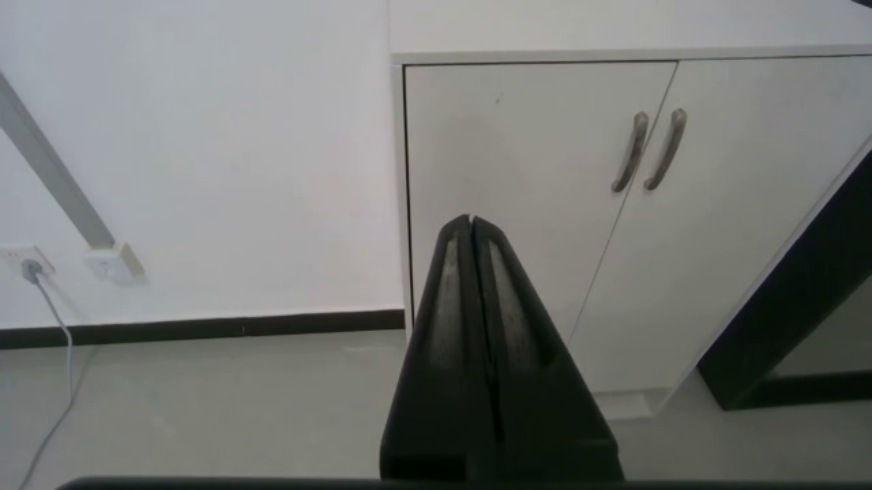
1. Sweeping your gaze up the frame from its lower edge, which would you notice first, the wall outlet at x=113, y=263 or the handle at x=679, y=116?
The wall outlet.
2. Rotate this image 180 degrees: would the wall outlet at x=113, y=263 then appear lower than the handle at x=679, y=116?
No.
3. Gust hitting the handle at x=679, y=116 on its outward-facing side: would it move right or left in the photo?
Left.
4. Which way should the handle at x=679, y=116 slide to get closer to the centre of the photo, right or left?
Left.
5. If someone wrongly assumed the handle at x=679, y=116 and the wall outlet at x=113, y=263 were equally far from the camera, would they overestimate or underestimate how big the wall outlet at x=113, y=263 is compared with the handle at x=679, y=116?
Underestimate.
